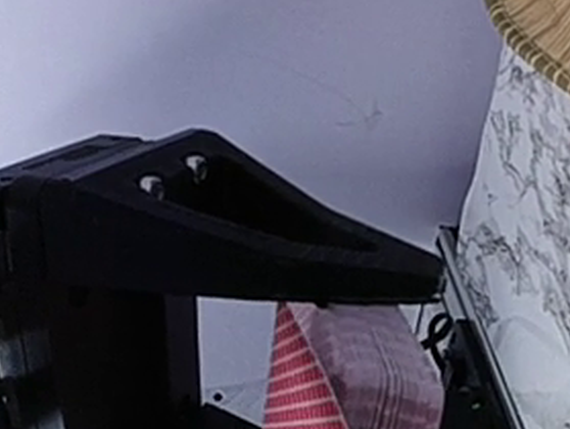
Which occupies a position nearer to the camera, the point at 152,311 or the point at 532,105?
the point at 152,311

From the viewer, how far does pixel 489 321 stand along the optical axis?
0.494 meters

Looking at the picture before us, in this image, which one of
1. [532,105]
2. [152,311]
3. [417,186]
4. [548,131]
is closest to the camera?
[152,311]

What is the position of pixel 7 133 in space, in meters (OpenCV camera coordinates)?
(-0.249, -0.072, 0.597)

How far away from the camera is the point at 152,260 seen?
13.4cm

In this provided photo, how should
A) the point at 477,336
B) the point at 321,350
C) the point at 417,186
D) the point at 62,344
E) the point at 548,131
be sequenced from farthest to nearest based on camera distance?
the point at 417,186 → the point at 477,336 → the point at 548,131 → the point at 62,344 → the point at 321,350

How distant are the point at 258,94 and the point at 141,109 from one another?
10.0 cm

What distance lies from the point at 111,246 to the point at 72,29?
0.468m

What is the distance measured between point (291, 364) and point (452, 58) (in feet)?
1.573

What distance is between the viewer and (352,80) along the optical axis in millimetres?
577

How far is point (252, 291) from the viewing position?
0.135 m

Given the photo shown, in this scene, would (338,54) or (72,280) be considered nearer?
(72,280)

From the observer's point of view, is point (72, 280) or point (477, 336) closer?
point (72, 280)

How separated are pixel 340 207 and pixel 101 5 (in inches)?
10.84

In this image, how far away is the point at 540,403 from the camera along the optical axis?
394mm

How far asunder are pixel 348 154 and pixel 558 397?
30.6 cm

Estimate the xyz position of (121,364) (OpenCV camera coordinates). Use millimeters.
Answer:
(-40, 36, 167)

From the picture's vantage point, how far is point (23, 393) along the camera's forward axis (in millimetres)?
148

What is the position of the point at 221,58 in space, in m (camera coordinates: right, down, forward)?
(-0.053, -0.127, 0.566)

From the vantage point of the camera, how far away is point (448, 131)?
1.969 ft

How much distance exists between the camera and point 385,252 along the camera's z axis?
0.475ft

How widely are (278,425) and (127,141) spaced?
0.087 m

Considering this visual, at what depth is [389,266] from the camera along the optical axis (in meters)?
0.137
